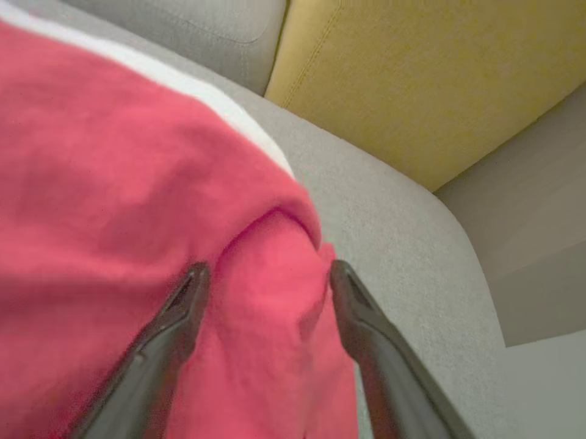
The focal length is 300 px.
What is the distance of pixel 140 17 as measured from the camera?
381mm

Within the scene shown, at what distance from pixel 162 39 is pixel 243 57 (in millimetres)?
115

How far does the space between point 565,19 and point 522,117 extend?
9.7cm

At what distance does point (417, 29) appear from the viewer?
1.032 ft

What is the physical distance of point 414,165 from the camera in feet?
1.383

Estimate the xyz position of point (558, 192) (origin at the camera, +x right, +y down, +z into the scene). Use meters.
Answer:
(0.317, -0.031, 0.384)

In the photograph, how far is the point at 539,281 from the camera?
37.0 cm

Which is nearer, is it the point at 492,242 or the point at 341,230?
the point at 341,230

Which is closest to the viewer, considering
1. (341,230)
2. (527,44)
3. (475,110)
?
(341,230)

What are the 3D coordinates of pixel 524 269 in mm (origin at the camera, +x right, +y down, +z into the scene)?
(284, 62, 389)

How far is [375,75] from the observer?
1.150 feet

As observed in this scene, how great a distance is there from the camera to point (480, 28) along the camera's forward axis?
30.6 centimetres

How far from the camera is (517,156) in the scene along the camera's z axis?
1.324 feet

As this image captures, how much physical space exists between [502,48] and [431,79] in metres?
0.065

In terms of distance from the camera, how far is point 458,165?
16.47 inches

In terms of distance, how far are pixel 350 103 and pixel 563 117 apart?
0.236m

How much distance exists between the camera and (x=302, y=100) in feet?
1.352

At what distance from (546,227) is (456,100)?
0.621 feet

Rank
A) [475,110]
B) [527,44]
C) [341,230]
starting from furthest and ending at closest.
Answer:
[475,110]
[527,44]
[341,230]

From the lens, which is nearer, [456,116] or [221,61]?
[456,116]

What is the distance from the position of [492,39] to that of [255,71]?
0.980ft

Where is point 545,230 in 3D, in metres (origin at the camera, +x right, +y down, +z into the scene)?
(0.302, 0.014, 0.382)
